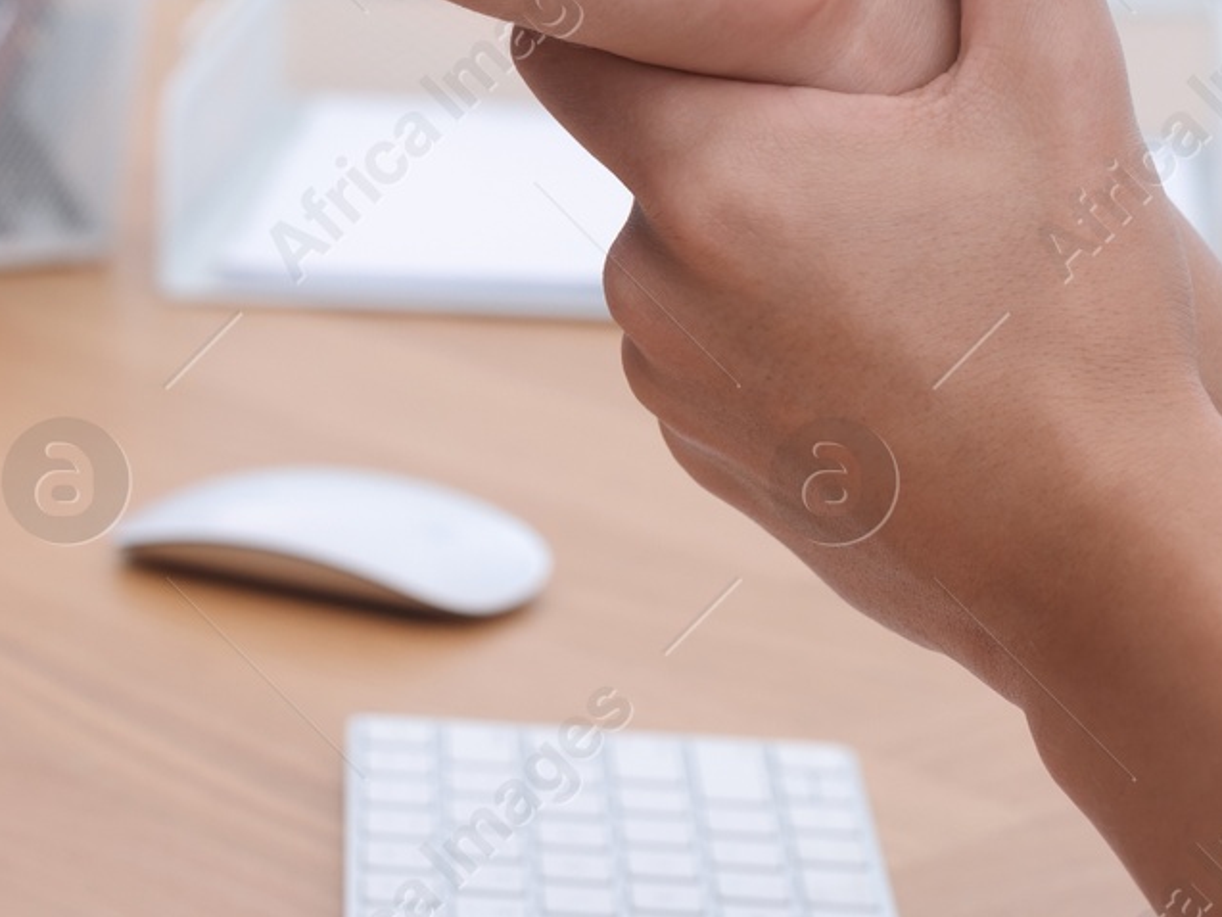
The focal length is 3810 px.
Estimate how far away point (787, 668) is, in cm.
84.8
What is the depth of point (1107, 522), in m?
0.64
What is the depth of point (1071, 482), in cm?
64.3
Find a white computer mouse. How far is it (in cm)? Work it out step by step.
Pixel: (348, 540)
Edges: (123, 518), (553, 563)
Span in pixels = sqrt((553 - 123)^2 + (563 - 518)^2) = 432 px
True span ≈ 9.9 cm
Depth = focal length * true span / span in pixels = 3810 * 9.9 / 432 = 87.3 cm
